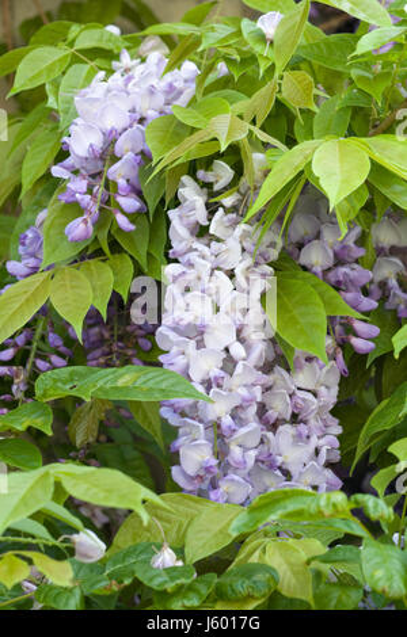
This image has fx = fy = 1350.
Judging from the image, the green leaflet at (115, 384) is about 10.0 cm long.
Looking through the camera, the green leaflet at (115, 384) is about 78.1 cm away.
